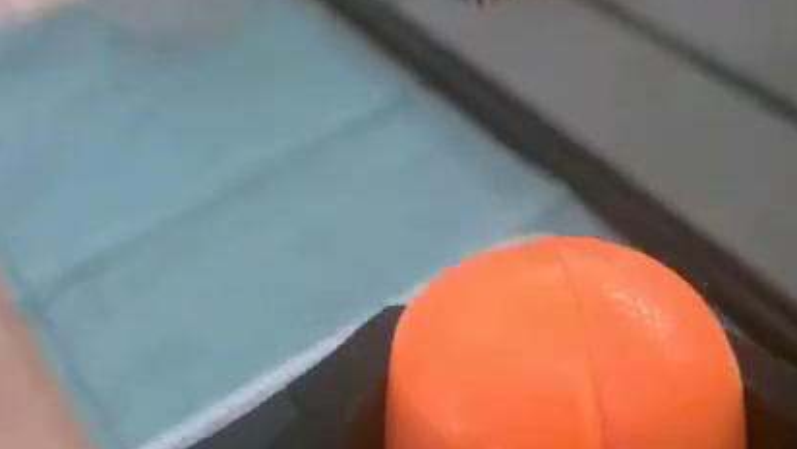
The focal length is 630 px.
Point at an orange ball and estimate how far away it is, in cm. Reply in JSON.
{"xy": [565, 411], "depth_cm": 7.4}
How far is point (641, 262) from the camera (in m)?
0.09
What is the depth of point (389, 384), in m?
0.08
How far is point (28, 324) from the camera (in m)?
0.28
